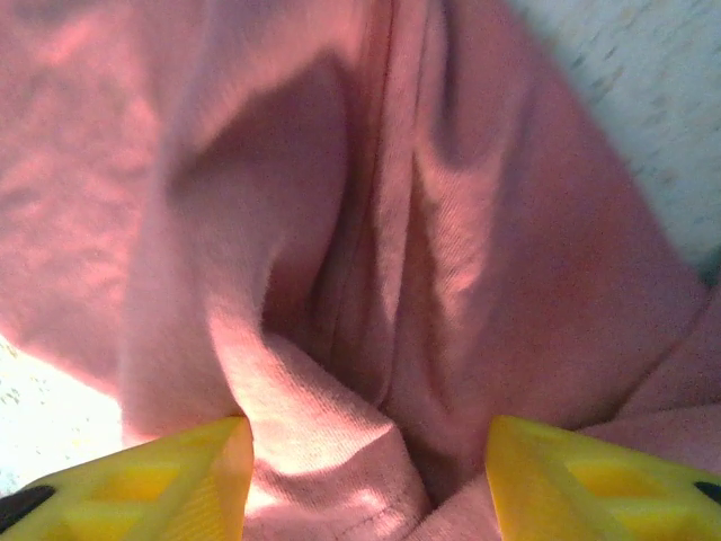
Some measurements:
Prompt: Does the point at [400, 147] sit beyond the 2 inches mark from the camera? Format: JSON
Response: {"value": true}

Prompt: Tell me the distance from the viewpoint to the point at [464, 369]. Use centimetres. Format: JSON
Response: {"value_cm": 12.4}

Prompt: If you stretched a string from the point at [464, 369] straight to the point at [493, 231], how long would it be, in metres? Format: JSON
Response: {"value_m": 0.039}

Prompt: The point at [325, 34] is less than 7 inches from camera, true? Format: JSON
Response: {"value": true}

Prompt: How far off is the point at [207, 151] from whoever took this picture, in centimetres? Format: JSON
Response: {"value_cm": 10.3}

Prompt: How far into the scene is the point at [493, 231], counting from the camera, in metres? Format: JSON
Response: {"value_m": 0.119}

